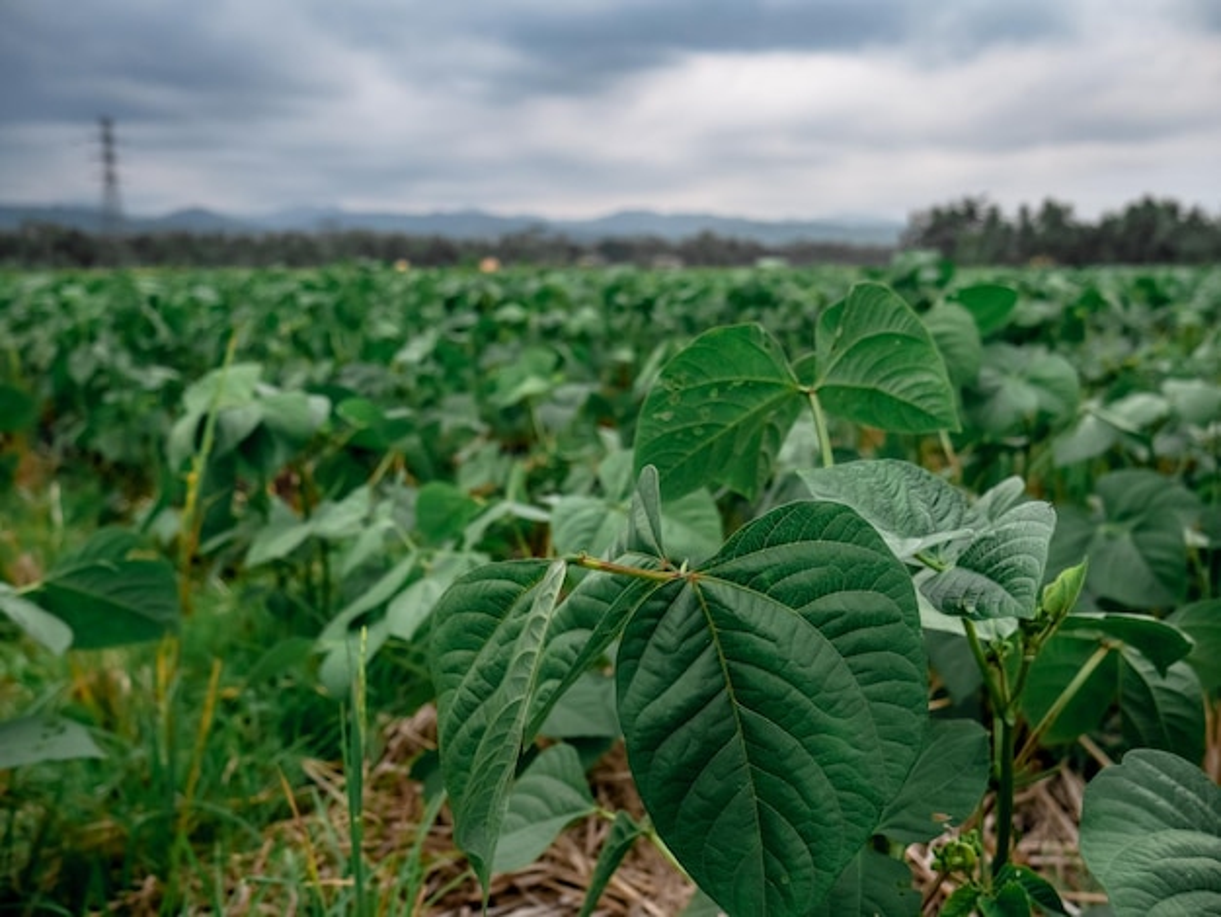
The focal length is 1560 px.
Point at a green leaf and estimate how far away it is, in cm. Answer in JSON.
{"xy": [490, 689], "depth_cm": 44.5}
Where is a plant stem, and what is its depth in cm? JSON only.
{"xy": [1005, 787], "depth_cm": 51.2}
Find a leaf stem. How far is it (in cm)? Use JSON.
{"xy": [1063, 701], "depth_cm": 56.0}
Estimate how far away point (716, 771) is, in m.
0.430
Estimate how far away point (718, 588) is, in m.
0.436
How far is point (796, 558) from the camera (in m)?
0.431
